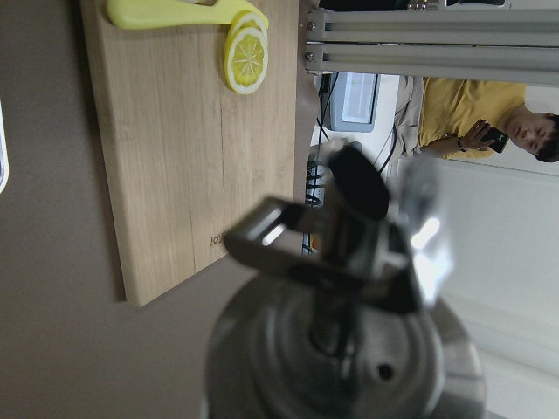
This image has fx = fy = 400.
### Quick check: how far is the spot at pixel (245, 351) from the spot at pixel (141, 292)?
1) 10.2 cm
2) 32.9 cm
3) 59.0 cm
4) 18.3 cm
4

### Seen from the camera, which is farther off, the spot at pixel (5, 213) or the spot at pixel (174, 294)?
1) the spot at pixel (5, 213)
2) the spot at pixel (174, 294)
2

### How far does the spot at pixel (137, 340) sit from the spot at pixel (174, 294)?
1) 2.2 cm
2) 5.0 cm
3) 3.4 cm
2

